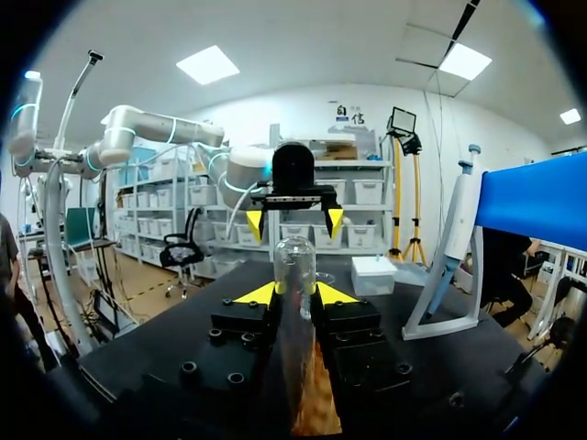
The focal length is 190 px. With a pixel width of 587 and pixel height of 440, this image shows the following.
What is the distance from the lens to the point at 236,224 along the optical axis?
1.96 meters

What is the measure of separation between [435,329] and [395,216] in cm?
150.7

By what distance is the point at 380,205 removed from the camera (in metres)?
1.70

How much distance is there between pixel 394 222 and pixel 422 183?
933 millimetres

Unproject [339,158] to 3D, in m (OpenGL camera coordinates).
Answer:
(0.438, 0.578, -1.901)

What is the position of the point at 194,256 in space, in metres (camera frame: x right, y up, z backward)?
(-1.007, -0.412, -1.689)

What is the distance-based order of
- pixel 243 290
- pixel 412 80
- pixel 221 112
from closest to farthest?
1. pixel 243 290
2. pixel 412 80
3. pixel 221 112

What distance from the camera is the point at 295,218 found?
222.4 cm

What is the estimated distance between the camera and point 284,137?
2358 millimetres

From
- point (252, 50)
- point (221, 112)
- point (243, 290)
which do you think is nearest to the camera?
point (243, 290)

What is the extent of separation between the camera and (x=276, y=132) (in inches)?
72.58

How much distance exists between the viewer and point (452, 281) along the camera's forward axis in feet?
5.68

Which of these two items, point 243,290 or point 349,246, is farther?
point 349,246

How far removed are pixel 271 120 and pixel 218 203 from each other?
1314 millimetres

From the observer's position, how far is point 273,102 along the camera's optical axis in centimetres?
237.9

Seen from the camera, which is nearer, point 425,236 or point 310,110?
point 425,236

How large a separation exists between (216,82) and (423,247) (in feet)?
11.52

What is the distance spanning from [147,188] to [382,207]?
3685 millimetres

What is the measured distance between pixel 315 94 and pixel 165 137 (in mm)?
2311

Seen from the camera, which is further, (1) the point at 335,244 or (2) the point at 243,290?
(1) the point at 335,244

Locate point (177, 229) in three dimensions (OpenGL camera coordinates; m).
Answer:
(-1.576, -0.201, -2.199)

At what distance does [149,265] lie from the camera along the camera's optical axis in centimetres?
246.4

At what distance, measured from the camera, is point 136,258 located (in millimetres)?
2698
